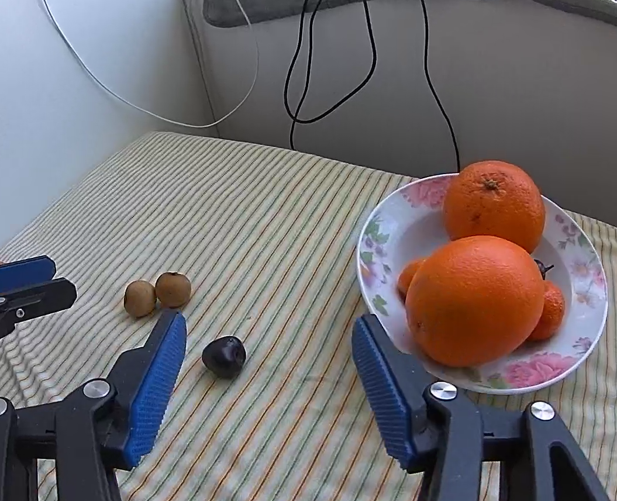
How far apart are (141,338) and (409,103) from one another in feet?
1.298

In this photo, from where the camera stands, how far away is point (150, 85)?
45.1 centimetres

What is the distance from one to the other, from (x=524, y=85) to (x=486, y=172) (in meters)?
0.226

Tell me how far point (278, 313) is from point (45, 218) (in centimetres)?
31.9

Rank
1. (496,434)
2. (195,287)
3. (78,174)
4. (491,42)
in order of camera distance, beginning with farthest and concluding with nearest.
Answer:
(78,174), (491,42), (195,287), (496,434)

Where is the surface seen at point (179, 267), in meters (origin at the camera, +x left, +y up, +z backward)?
(0.102, -0.014, -0.273)

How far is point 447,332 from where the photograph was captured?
0.484 feet

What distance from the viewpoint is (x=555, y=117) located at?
332 millimetres

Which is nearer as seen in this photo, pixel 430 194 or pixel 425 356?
pixel 425 356

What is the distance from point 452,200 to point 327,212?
11.1 cm

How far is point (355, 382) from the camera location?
197 millimetres

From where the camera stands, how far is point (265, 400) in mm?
192

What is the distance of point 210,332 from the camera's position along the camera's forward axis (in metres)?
0.228

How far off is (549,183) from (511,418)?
43.7 centimetres

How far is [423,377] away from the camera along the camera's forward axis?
84mm

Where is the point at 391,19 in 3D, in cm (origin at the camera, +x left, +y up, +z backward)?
(-10.4, 26.3, -34.8)

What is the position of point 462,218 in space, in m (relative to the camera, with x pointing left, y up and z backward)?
(-0.099, 0.019, -0.214)

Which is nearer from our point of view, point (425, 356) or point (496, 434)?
point (496, 434)

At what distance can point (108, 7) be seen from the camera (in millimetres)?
339

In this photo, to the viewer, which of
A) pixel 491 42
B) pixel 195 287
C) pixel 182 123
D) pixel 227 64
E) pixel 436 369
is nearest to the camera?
pixel 436 369

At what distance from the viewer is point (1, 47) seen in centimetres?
23.6

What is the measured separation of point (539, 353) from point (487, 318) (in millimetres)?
72

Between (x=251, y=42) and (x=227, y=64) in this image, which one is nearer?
(x=251, y=42)
